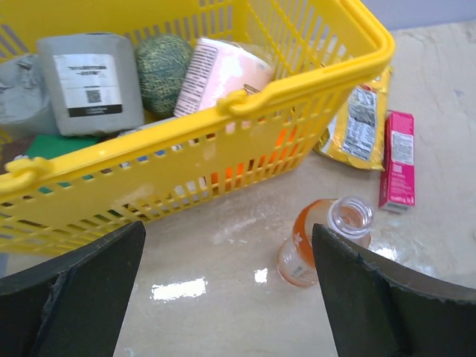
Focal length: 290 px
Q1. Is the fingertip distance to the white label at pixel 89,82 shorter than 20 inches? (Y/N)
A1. Y

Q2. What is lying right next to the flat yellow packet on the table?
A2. A slim pinkish-red box.

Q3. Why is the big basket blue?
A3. The big basket is actually yellow, not blue.

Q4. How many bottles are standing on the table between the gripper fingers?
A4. There is one bottle between the gripper fingers.

